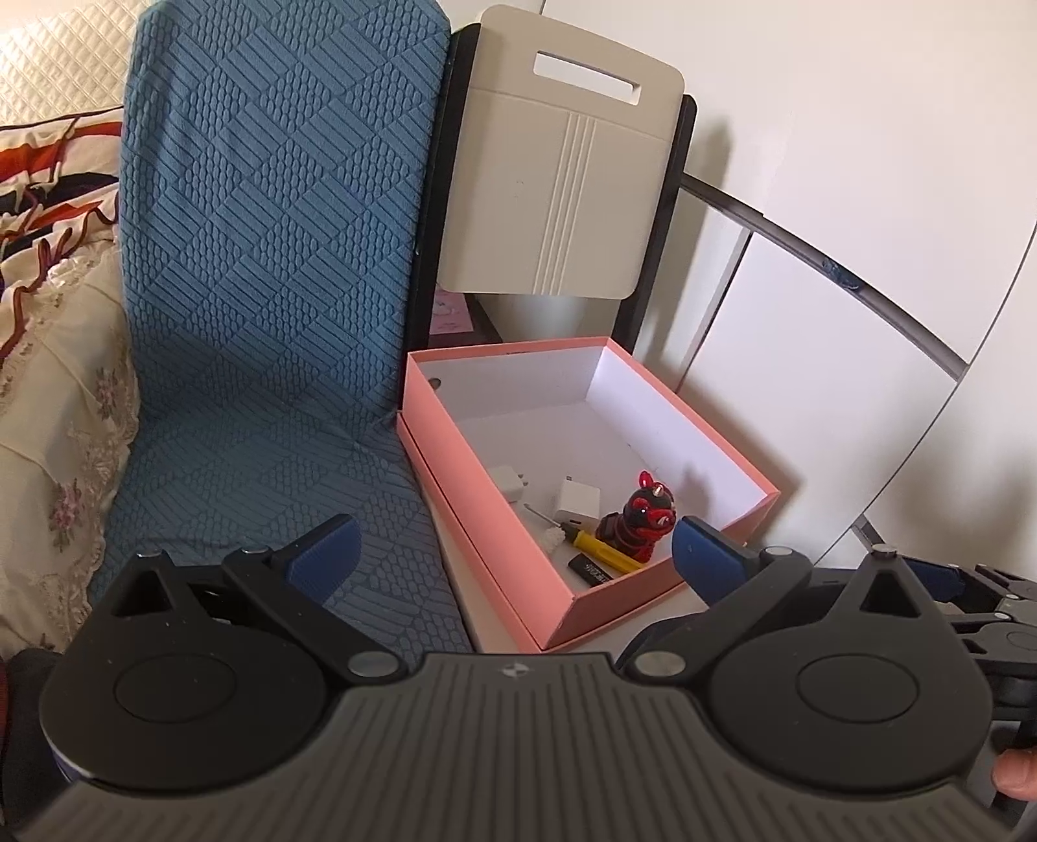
After rotating the image a quarter turn to the right, would the blue textured fabric seat near (279, 124) sit below or above the yellow-handled screwdriver near (584, 542)?
(1) below (2) above
-> (2)
Which side of the small white rectangular plastic block near (577, 507), left or right in the image, would need padding to protect it from a sideways knock against the blue textured fabric seat near (279, 124)?
(1) right (2) left
-> (2)
